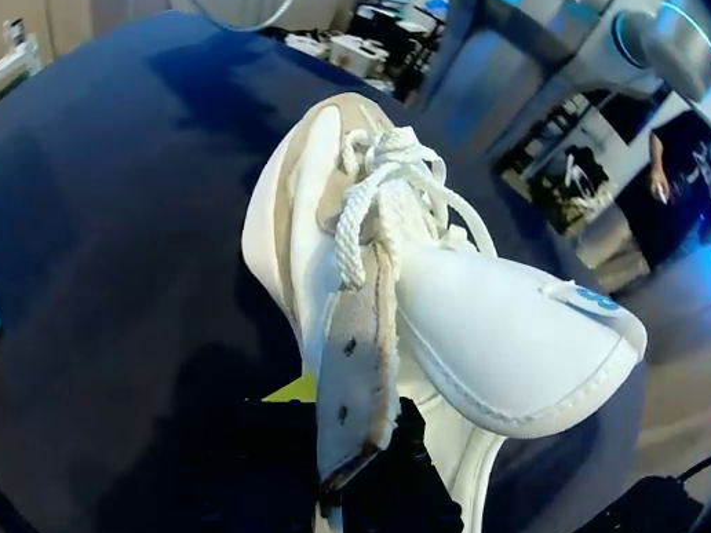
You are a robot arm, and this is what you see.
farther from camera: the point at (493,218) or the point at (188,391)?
the point at (493,218)
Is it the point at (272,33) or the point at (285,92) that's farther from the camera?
the point at (272,33)
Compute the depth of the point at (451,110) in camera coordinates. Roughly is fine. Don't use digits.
sixty-eight centimetres
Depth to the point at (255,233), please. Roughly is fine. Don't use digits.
fourteen centimetres
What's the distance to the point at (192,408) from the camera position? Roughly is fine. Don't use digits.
seventeen centimetres
